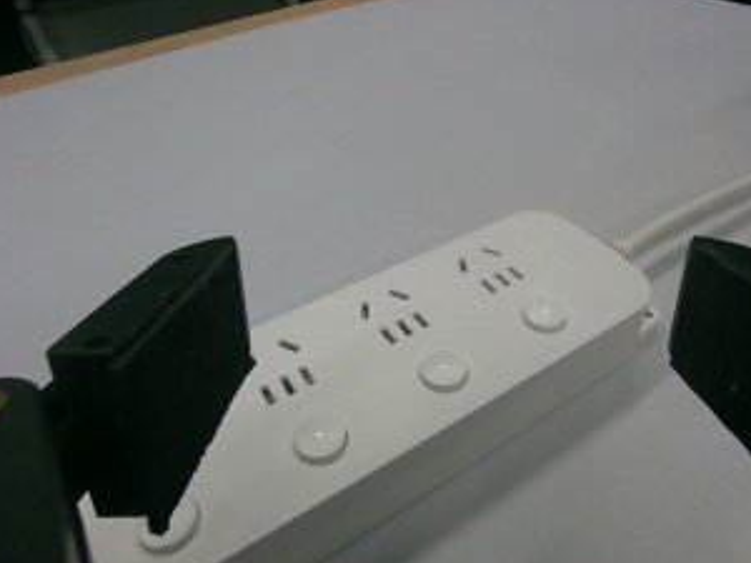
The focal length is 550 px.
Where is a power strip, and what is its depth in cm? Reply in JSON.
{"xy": [429, 359], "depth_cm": 17.1}
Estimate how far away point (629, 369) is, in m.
0.208
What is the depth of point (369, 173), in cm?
31.4
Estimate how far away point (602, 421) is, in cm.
19.1
